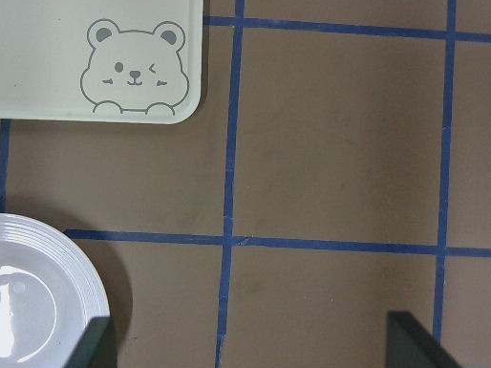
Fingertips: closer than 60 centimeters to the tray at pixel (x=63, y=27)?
Yes.
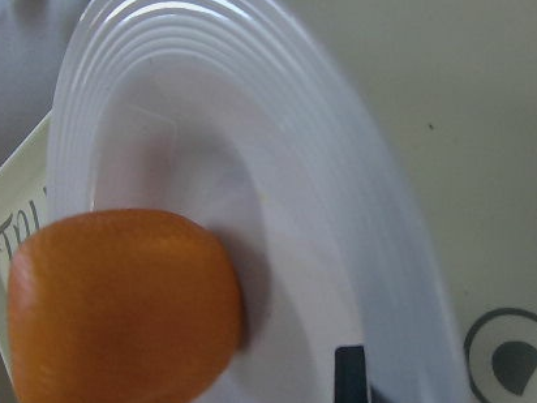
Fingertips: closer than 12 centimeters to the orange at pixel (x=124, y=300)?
Yes.
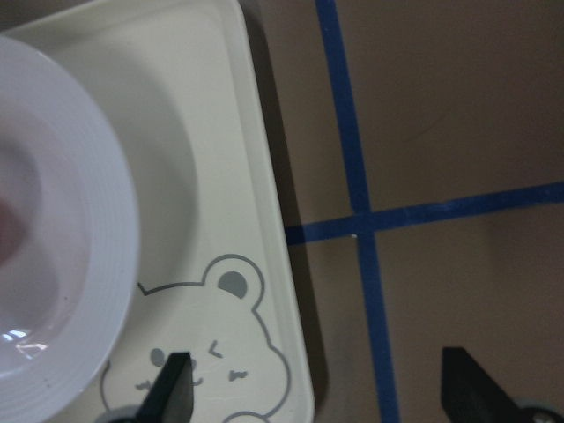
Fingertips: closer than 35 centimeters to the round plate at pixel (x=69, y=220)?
Yes.
